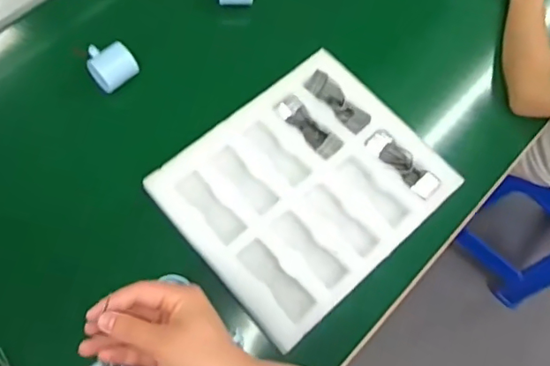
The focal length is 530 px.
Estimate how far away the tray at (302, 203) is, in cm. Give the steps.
Edge pixels: (213, 270), (384, 103)
Physical size ≈ 31.7 cm
Size in pixels = √((384 - 213)² + (270 - 103)²) = 239 px
Depth = focal length · physical size / size in pixels = 530 · 31.7 / 239 = 70.3 cm
